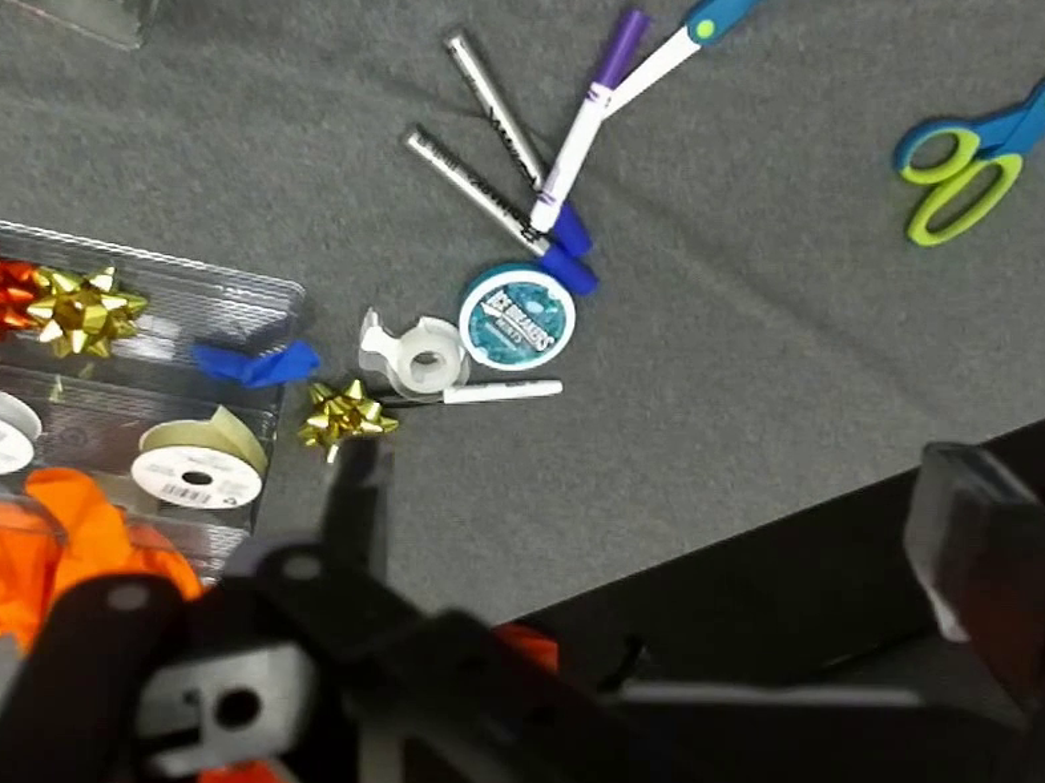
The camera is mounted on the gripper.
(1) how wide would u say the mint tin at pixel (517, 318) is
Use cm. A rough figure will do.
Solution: About 8 centimetres.
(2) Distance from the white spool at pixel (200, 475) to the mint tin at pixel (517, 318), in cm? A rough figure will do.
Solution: About 23 centimetres.
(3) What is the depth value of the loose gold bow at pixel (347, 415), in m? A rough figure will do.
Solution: About 0.68 metres.
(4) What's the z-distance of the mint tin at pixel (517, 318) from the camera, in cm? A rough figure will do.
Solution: About 65 centimetres.
